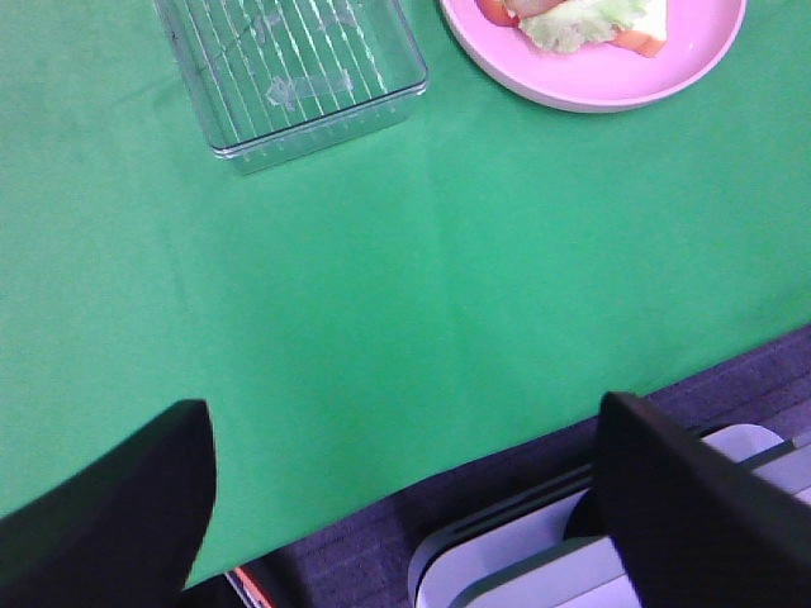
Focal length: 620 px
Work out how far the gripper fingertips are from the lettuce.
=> around 37 centimeters
